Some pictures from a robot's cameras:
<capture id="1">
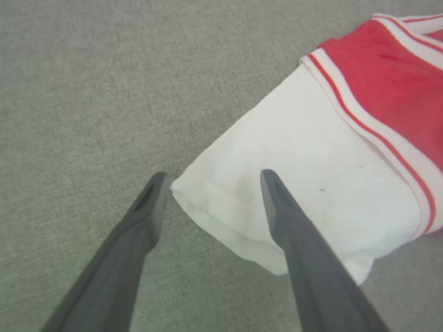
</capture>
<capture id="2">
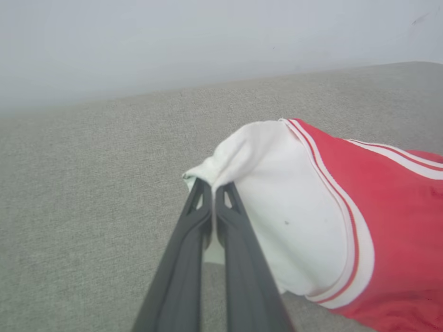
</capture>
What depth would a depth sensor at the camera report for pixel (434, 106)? Approximately 351 mm.
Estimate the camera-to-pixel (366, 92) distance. Somewhere near 365 mm.
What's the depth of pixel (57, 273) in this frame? Looks like 182 mm.
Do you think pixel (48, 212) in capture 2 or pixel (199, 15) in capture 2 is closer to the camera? That's pixel (48, 212) in capture 2.
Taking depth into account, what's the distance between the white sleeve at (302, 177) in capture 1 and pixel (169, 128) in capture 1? Somewhere around 87 mm.
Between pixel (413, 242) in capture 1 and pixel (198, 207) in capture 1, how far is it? Roughly 147 mm.
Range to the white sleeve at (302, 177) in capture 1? About 142 mm from the camera.
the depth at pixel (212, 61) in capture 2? Approximately 492 mm.
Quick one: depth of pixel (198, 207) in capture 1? Maybe 130 mm.
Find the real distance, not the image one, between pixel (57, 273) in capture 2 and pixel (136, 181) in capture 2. They're about 99 mm apart.
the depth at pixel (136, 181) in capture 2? I'd estimate 236 mm.
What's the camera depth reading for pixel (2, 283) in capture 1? About 114 mm.
